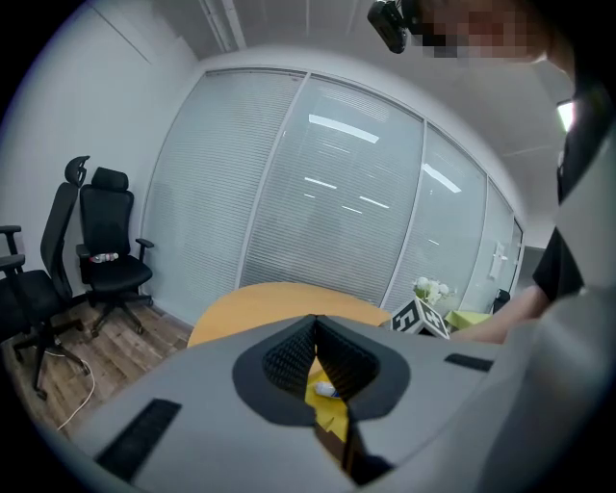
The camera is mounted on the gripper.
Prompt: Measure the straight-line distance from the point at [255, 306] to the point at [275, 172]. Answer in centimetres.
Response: 82 cm.

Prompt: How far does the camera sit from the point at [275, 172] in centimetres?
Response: 90 cm.

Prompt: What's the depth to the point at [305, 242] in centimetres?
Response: 96 cm.

